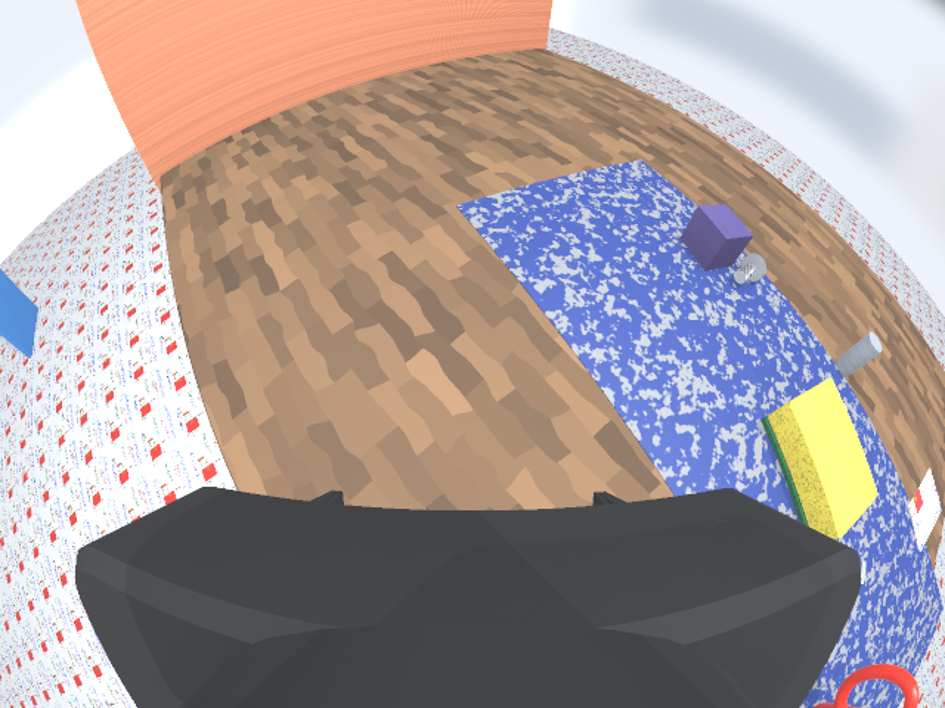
Estimate the sideways and vertical offset of the cylinder seen at x=858, y=354 from the gripper's line of sight. Report lengths in centimeters. Right 32.7 centimeters / up 5.6 centimeters
Which way and how far, horizontally and vertically, to line the fingers up with the cube seen at x=715, y=236 in centimeters? Right 19.1 centimeters / up 14.8 centimeters
How far do I need to slide sideways to line up with the sponge seen at x=821, y=460 in centimeters? Right 21.3 centimeters
